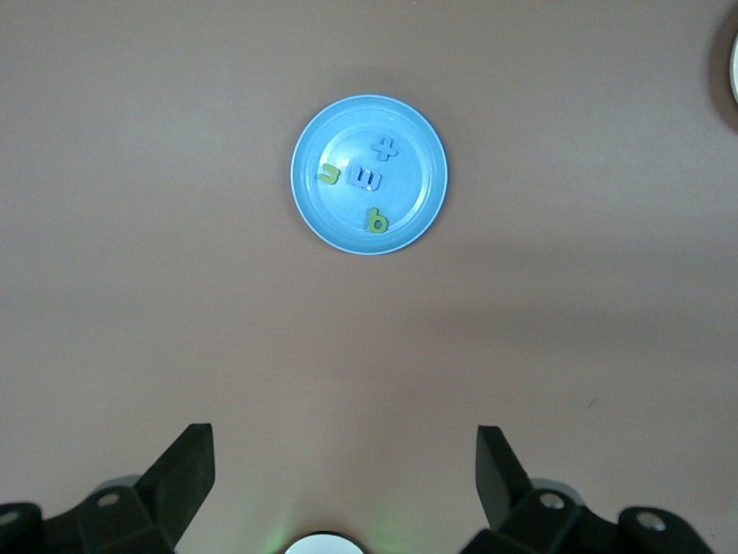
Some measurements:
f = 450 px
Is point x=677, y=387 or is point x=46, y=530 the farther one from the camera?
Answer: point x=677, y=387
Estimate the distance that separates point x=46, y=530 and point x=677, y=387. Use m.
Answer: 0.765
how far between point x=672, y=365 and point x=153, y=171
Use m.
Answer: 0.780
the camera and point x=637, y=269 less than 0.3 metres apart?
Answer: No
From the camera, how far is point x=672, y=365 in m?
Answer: 0.644
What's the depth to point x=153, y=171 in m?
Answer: 0.595
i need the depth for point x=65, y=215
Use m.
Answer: 0.608
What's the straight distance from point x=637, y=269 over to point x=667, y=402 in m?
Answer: 0.211
